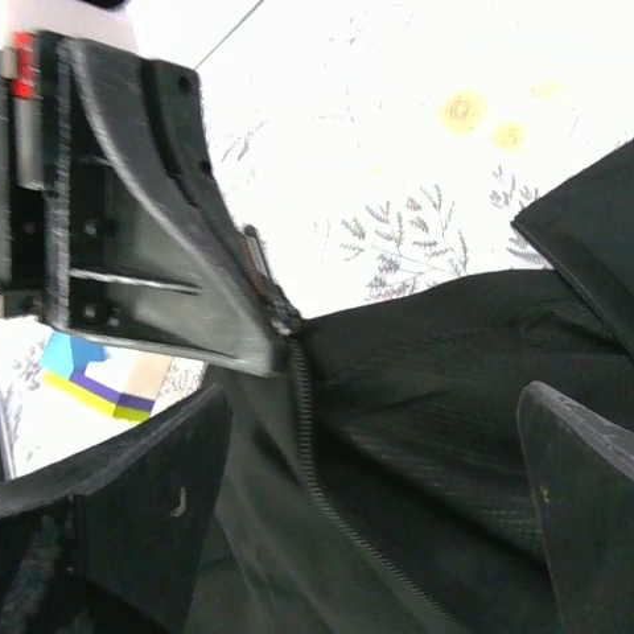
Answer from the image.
[request] Is the zipper teeth at (303, 377) beyond where the jaws end up after a 10 millimeters advance along their pointing direction?
[reply] yes
[request] Distance from the end of the fingers to the zipper slider at (283, 313), please. Give it in millimetres.
[reply] 56 millimeters away.
[request] Relative to the hand, does the zipper teeth at (303, 377) fall on the left or right?
[reply] Easy: left.
